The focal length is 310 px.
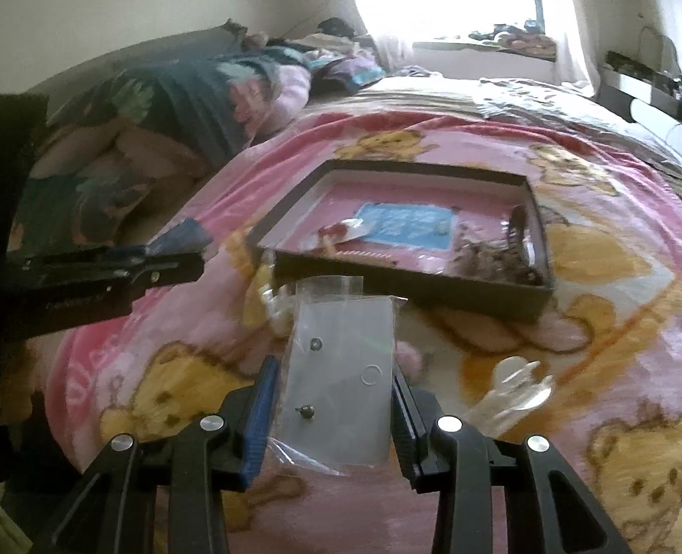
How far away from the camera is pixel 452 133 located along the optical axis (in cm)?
59.0

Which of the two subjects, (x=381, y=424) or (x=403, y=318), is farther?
(x=403, y=318)

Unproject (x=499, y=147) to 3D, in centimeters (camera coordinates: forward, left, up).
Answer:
(51.3, -31.5, 25.8)

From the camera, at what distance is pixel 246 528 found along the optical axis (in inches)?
5.46

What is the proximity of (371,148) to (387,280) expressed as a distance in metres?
0.399

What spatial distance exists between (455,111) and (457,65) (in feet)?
6.599

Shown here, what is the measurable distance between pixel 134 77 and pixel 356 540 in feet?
2.329

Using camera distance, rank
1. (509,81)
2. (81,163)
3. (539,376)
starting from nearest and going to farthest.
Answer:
1. (539,376)
2. (81,163)
3. (509,81)

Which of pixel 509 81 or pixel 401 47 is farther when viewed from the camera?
pixel 401 47

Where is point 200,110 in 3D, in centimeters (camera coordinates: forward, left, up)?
(48.0, 26.3, 32.1)

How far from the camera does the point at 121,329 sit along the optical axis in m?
0.302

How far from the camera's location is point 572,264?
268mm

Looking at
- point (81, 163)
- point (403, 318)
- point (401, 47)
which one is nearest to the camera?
point (403, 318)

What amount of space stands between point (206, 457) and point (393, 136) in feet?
2.134

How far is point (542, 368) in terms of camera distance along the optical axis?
194 millimetres

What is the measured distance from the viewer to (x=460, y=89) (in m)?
1.060

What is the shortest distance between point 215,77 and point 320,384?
0.648 m

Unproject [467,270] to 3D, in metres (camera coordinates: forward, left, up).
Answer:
(0.256, -0.112, 0.006)

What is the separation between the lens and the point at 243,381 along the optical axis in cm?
22.5

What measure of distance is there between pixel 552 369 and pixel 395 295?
0.499ft

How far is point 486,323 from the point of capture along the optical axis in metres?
0.236

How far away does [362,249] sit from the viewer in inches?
13.03

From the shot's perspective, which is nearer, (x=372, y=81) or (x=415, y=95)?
(x=415, y=95)
